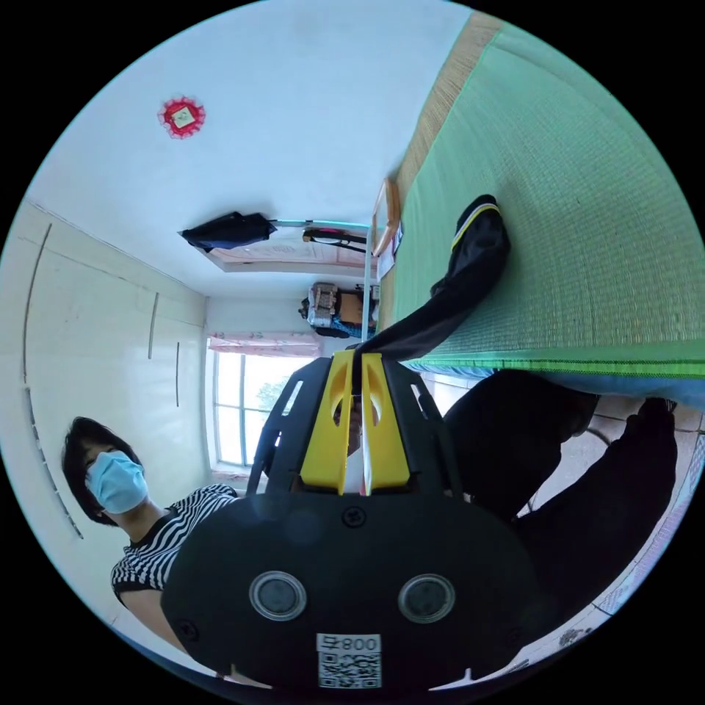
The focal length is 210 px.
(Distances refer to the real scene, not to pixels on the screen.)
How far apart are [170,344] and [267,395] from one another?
7.002 ft

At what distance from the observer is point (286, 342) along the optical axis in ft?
12.321

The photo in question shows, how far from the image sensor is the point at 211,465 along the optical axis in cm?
371.4

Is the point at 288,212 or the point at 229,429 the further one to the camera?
the point at 229,429

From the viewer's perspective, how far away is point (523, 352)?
1.037ft

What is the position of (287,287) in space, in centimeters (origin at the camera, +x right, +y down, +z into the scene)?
(-115.6, -119.5, 326.7)

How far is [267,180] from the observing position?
1.062m

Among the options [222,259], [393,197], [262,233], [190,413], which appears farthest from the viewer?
[190,413]

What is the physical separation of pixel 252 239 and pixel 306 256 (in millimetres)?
932

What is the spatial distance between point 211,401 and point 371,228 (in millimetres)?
4477

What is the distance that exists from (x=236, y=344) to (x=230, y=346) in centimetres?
16.1

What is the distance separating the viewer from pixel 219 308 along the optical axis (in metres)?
3.523

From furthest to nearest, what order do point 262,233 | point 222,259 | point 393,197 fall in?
point 222,259 → point 262,233 → point 393,197

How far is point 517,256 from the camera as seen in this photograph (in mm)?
317

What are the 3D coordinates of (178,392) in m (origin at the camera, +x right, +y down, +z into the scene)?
(-3.213, 0.620, 2.880)

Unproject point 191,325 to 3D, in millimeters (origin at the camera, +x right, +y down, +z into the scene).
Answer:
(-3070, -605, 3105)

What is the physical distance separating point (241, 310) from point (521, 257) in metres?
4.249

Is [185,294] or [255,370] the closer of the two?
[185,294]

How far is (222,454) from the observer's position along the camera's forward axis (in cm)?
400.1

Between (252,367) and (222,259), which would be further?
(252,367)

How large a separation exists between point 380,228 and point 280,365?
333.0 cm

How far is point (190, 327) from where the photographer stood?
3.095 metres

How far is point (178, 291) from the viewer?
2.627 meters
